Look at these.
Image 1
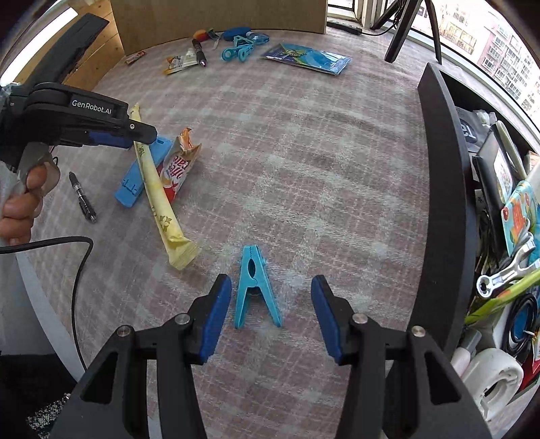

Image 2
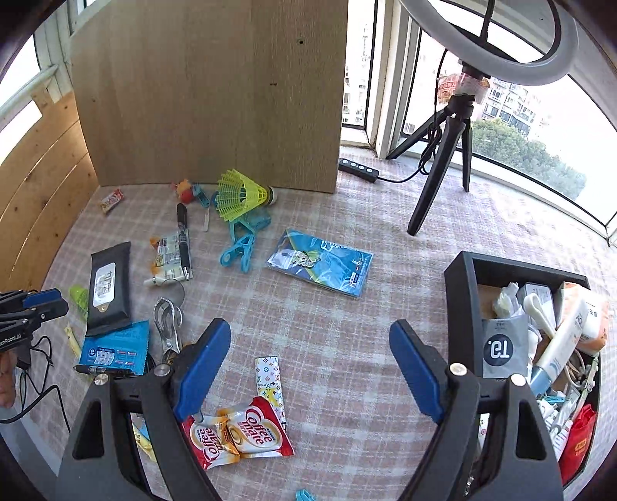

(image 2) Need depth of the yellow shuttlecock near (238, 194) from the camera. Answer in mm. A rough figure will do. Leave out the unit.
284
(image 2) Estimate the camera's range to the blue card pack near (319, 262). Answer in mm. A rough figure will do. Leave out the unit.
248
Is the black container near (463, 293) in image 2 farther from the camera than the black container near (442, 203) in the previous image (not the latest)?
Yes.
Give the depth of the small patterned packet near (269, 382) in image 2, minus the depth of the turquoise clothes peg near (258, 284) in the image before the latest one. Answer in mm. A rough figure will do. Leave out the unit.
63
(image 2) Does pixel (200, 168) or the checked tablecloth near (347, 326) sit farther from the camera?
pixel (200, 168)
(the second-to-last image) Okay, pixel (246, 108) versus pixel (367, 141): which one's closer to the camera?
pixel (367, 141)
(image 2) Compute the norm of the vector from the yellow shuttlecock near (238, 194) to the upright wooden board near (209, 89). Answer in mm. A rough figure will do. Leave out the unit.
145
